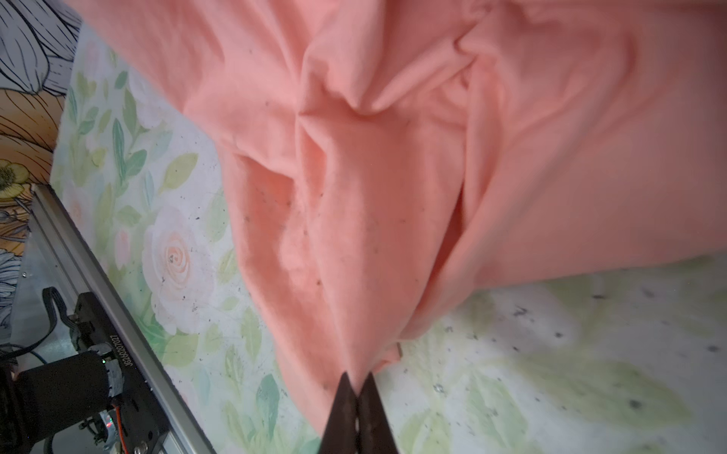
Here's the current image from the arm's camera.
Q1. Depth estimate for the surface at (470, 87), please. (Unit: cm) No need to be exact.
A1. Maybe 11cm.

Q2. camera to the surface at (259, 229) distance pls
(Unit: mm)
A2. About 168mm.

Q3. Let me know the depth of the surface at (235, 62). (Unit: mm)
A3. Roughly 150mm from the viewpoint.

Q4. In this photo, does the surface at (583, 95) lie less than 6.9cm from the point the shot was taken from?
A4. No.

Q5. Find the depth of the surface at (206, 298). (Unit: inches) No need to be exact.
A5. That's 9in.

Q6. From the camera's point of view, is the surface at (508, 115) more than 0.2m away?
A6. No.

